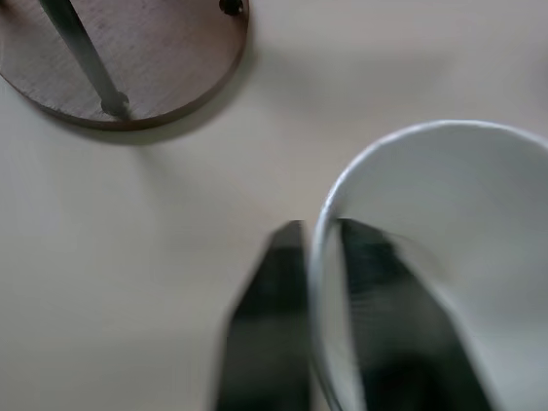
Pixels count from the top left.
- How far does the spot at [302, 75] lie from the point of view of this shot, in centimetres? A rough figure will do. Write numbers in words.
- seventeen centimetres
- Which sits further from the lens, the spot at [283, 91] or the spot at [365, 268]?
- the spot at [283, 91]
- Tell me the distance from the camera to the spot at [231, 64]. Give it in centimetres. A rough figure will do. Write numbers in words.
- sixteen centimetres
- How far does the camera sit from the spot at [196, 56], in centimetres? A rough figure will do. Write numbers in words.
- sixteen centimetres
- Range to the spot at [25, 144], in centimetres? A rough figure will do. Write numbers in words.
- fifteen centimetres
